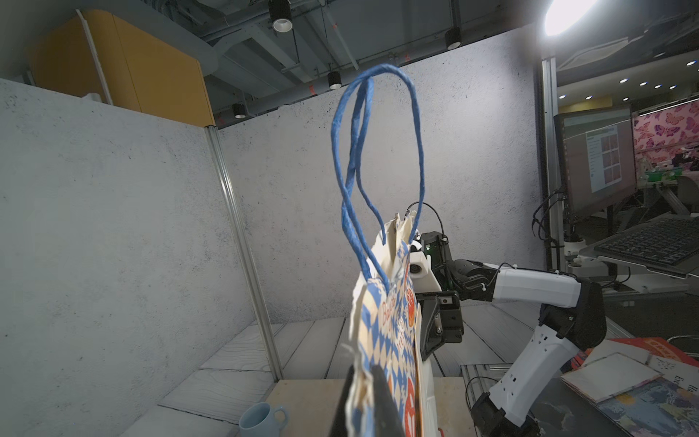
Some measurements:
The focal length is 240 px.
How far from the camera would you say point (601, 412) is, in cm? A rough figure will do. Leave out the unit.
59

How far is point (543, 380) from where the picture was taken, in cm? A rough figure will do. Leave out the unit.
49

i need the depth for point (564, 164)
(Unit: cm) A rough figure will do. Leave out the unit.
52

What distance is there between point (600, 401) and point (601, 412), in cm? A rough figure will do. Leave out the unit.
3

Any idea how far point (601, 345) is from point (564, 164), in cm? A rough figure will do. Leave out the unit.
61

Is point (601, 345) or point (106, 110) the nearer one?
point (106, 110)

